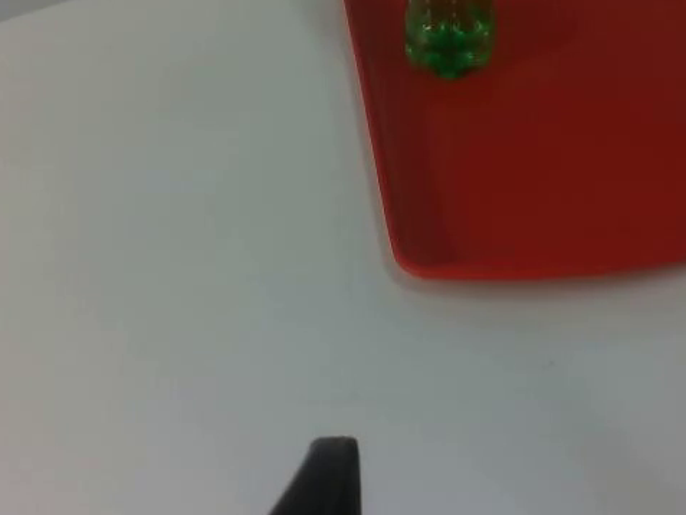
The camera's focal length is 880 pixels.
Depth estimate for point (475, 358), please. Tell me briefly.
I'd say 46.4 cm.

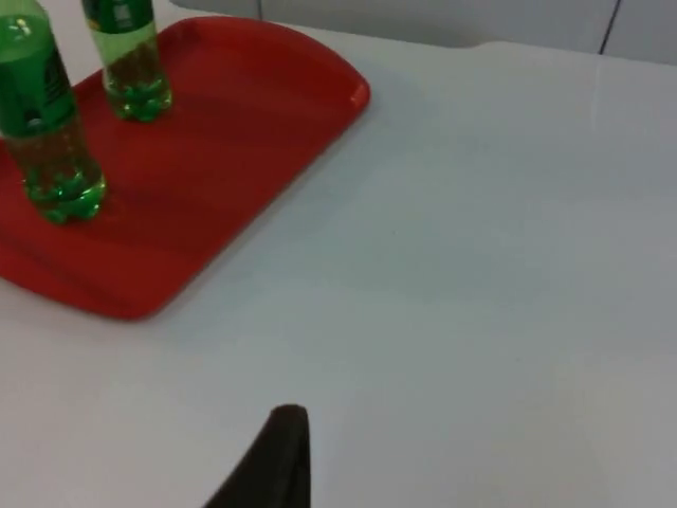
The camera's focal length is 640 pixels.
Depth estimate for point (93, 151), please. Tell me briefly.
I'd say 60.2 cm.

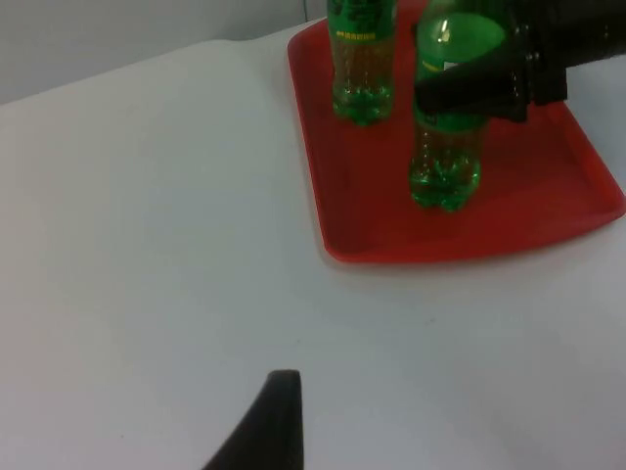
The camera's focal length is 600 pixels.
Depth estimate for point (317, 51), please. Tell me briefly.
I'd say 69.8 cm.

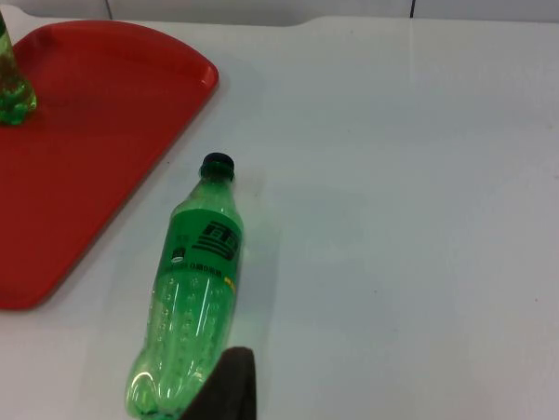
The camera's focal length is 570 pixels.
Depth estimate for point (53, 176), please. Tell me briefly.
I'd say 55.3 cm.

